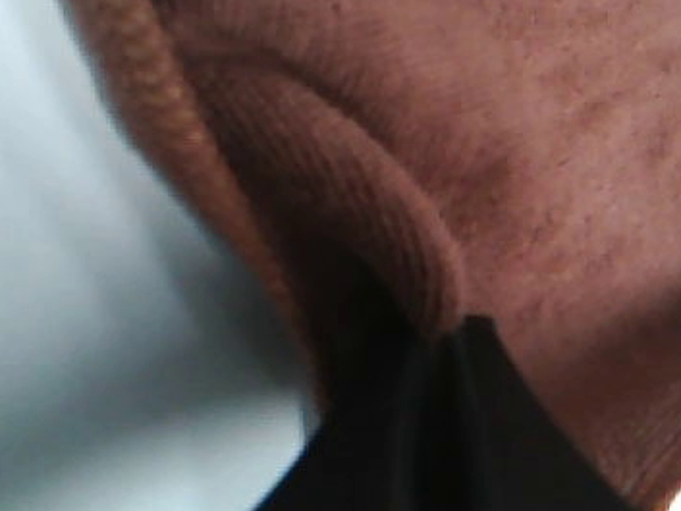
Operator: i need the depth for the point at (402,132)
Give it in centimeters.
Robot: Around 13.0 centimeters.
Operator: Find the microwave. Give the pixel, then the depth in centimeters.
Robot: Not in view.
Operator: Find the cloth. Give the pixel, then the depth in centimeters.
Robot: (585,64), 15.4 centimeters
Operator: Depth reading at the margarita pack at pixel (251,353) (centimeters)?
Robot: Not visible.
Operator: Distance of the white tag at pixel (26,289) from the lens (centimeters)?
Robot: No white tag visible.
